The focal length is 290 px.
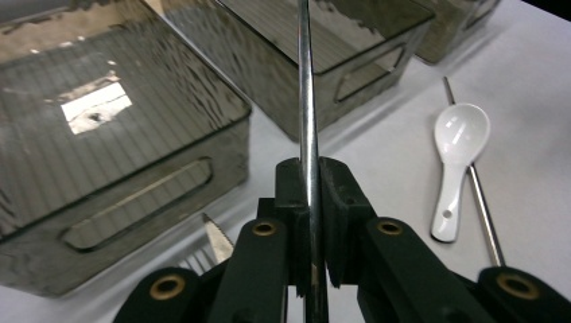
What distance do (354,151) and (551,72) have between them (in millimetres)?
294

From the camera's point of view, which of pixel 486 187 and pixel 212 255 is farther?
pixel 486 187

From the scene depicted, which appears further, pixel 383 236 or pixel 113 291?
pixel 113 291

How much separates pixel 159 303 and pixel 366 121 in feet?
0.839

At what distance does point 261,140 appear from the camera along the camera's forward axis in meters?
0.255

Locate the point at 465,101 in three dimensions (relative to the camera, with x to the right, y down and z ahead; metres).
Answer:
(0.190, -0.064, 0.307)

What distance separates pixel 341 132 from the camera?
268 mm

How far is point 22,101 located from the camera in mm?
256

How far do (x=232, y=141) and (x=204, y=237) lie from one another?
74 mm

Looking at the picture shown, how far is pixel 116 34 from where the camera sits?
0.320 m

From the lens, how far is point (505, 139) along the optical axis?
0.281 meters

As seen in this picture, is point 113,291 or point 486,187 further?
point 486,187

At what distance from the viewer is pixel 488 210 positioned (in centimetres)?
23.3

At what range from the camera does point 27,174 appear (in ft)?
0.712

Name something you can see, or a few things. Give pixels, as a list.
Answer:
- rod [307, 135]

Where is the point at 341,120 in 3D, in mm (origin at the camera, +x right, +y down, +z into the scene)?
(53, -39, 276)

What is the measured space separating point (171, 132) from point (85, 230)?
0.098 m

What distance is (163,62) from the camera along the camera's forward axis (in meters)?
0.269
